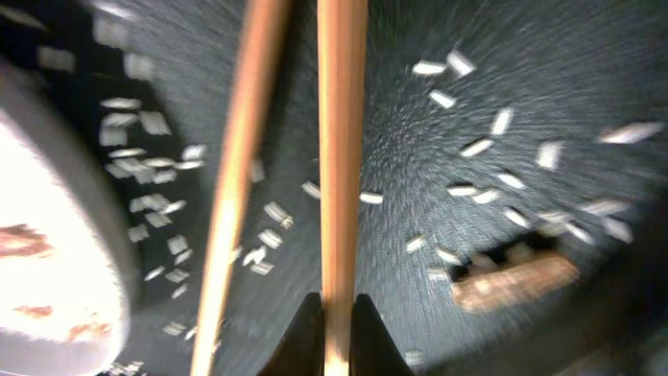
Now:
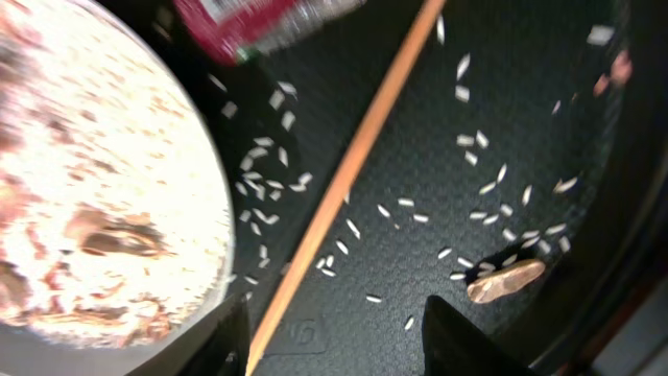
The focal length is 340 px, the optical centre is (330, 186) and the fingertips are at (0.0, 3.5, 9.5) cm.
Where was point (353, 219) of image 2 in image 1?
[272, 203]
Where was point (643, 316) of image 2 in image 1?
out of view
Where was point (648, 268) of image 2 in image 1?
out of view
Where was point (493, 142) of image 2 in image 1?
[482, 67]
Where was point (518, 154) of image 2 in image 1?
[534, 83]
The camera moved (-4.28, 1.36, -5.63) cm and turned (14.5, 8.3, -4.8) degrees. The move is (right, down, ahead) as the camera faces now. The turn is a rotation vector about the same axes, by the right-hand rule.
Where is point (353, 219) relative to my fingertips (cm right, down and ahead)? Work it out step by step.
In image 1: (272, 203)
Lens distortion: small
Without the rotation = (272, 203) rotated by (-14.5, -8.3, 4.8) degrees = (210, 287)
Disparity in x = 210 − 353 = -143 px
Pixels from centre = 210 − 330 = -120 px
Depth = (focal length × move right − pixels from centre × move ahead) / disparity = (340 × (-4.28) − (-120) × (-5.63)) / (-143) = (-1455.2 − 675.6) / (-143) = -2130.8 / (-143) = 14.9 cm
Right of the camera = (x − centre x) × depth / focal length = (353 − 330) × 14.9 / 340 = 1.0 cm
Down from the camera = (y − centre y) × depth / focal length = (219 − 186) × 14.9 / 340 = 1.4 cm
From the fingertips = (right, down, depth) − fingertips = (1.0, 1.4, 14.9) − (0.0, 3.5, 9.5) = (1.0, -2.1, 5.4) cm
If I closed now, would that point be between the fingertips? no
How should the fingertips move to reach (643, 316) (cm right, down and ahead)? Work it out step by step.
In image 1: out of view, so can't triangulate
Depth ≈ 13.7 cm
Right of the camera = (x − centre x) × depth / focal length = (643 − 330) × 13.7 / 340 = 12.6 cm
Down from the camera = (y − centre y) × depth / focal length = (316 − 186) × 13.7 / 340 = 5.2 cm
From the fingertips = (right, down, depth) − fingertips = (12.6, 5.2, 13.7) − (0.0, 3.5, 9.5) = (12.6, 1.7, 4.2) cm
If I closed now, would that point be between the fingertips? no
